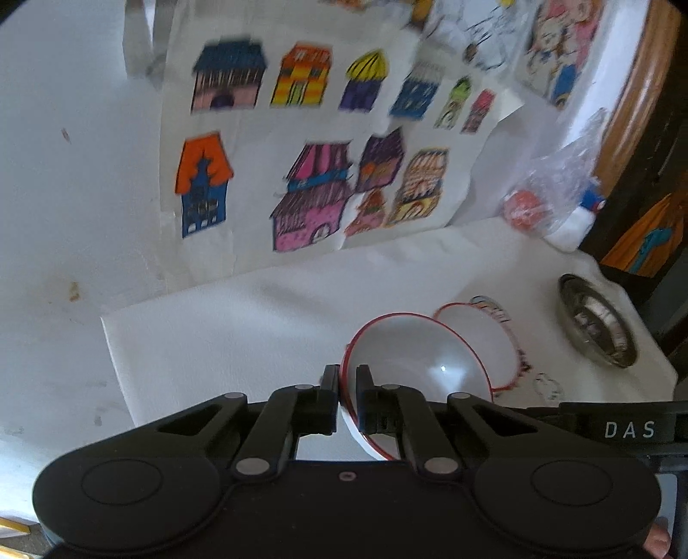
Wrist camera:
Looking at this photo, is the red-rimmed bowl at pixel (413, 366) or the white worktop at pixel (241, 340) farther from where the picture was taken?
white worktop

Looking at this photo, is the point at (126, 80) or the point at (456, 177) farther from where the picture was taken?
point at (456, 177)

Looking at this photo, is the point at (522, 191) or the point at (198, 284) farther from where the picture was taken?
point at (522, 191)

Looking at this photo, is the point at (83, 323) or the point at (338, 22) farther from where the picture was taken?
point at (83, 323)

